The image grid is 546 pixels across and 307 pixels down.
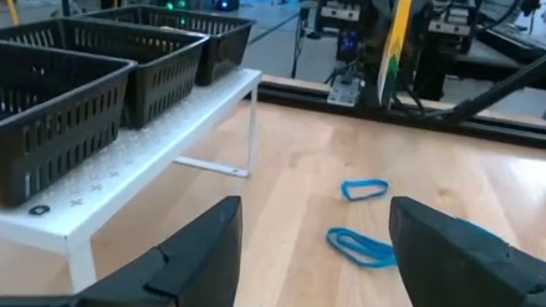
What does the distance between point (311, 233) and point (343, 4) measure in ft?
2.729

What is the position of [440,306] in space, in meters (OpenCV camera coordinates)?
(0.034, 0.031, 0.081)

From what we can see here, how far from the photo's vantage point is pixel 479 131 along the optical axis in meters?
0.692

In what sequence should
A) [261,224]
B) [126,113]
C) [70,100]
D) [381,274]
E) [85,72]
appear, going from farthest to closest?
[261,224] → [381,274] → [126,113] → [85,72] → [70,100]

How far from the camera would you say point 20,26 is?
1.099 feet

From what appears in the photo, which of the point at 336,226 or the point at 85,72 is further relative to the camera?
the point at 336,226

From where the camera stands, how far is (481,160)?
0.615 m

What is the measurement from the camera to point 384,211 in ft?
1.541

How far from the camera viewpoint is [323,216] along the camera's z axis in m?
0.452

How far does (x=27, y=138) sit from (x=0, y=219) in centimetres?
4.1

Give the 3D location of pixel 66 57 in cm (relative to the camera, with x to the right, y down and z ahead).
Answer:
(-13.2, -6.1, 25.6)

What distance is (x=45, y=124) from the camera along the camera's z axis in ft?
0.638

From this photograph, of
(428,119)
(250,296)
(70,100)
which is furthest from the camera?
(428,119)

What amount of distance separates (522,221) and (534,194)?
0.085 metres

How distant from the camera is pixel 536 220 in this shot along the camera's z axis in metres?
0.479

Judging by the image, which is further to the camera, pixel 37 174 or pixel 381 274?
pixel 381 274

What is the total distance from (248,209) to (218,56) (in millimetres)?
171

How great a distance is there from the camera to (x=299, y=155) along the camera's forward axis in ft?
1.900

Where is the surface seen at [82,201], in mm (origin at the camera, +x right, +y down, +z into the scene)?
(-99, 25, 211)

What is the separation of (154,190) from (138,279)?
0.426 meters

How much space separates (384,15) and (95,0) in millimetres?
4381

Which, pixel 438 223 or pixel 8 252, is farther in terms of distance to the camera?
pixel 8 252

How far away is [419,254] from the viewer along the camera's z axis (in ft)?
0.292
